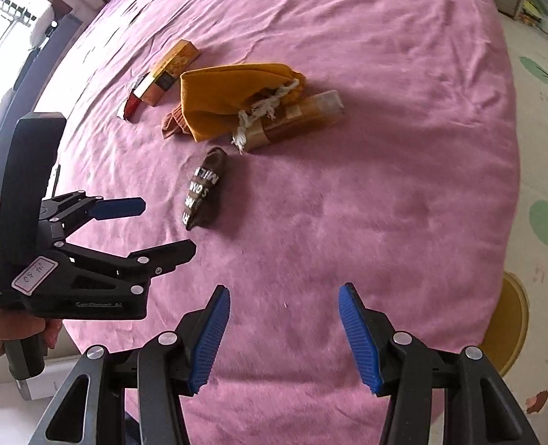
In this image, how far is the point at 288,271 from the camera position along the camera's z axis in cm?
23.9

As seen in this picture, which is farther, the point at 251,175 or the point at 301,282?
the point at 251,175

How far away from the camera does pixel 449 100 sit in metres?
0.21

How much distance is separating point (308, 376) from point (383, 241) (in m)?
0.15

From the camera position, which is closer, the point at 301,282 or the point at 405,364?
the point at 405,364

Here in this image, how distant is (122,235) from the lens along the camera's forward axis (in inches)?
13.10

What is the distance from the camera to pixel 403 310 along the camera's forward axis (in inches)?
7.90

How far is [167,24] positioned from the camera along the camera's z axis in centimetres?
43.8

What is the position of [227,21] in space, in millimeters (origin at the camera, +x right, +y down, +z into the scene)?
(-88, -363, 352)

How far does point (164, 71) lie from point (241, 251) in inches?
12.55

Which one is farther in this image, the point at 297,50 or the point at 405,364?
the point at 297,50

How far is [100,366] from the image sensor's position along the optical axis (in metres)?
0.06

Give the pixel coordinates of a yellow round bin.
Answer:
(507, 327)

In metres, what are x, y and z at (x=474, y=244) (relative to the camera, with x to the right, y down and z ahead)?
(0.193, 0.021, 0.190)

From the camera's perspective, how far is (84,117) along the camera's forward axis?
0.48 meters

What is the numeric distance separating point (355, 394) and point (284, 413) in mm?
74

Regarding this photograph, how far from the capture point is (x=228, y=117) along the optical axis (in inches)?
10.28

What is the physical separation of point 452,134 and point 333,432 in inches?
13.09
